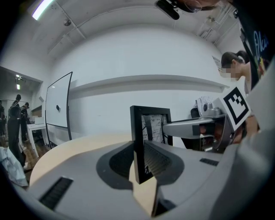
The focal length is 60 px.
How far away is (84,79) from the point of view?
0.848 metres

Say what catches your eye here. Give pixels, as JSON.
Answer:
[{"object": "whiteboard", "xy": [58, 107]}]

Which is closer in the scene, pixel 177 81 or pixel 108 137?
pixel 108 137

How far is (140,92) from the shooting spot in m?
0.943

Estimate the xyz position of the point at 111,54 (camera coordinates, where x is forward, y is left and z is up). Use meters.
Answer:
(0.829, 0.438, 0.915)

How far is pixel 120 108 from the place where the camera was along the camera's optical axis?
0.957 m

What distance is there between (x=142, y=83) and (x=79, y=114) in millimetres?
1299

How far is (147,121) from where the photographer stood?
0.395ft

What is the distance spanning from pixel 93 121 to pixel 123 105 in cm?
60.2

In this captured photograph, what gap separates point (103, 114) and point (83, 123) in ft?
1.640

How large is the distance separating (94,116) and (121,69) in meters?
0.866

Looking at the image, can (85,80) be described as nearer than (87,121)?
Yes

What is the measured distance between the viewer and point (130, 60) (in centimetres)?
80.4

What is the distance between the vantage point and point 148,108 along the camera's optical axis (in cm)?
12.4

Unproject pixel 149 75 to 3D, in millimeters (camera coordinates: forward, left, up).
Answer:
(791, -160, 463)

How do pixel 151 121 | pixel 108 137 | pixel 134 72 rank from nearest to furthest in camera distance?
pixel 151 121
pixel 108 137
pixel 134 72

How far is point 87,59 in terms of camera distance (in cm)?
86.1

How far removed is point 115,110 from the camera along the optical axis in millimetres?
961
